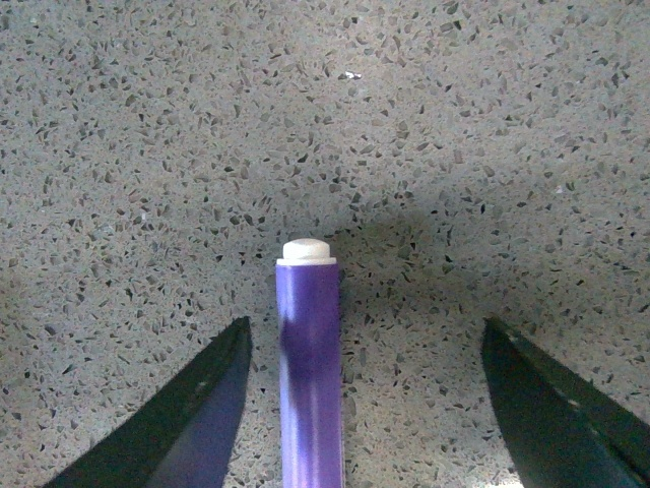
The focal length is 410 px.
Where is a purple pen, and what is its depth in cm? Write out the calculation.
Location: (306, 269)
Edge pixels: (281, 364), (341, 362)
Apparent size = sqrt((341 - 281)^2 + (364 - 362)^2) = 60 px
True size: about 1.5 cm
Distance from the camera = focal length * true size / apparent size = 410 * 1.5 / 60 = 10.2 cm
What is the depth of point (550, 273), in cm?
10.3
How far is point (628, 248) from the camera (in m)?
0.101
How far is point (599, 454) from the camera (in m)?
0.063
